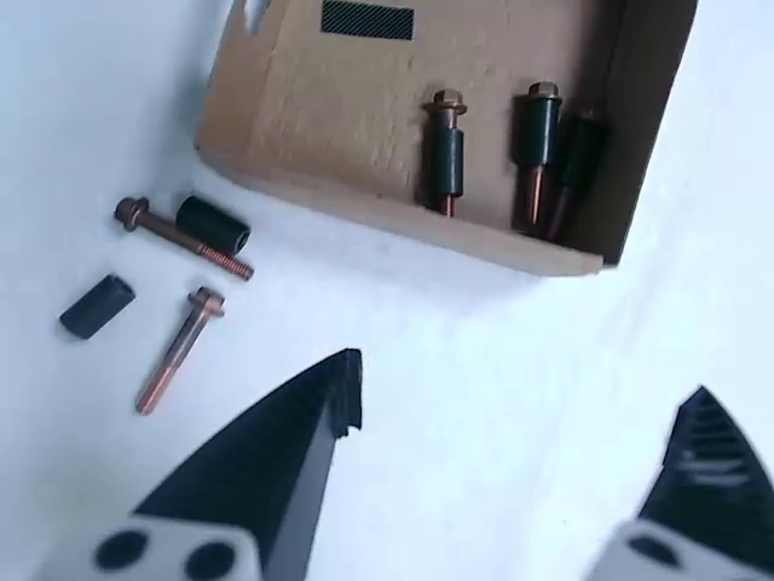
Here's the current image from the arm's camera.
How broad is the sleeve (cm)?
1.9 centimeters.
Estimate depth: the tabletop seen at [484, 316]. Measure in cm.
30.0 centimeters.
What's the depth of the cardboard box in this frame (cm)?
26.4 centimeters.
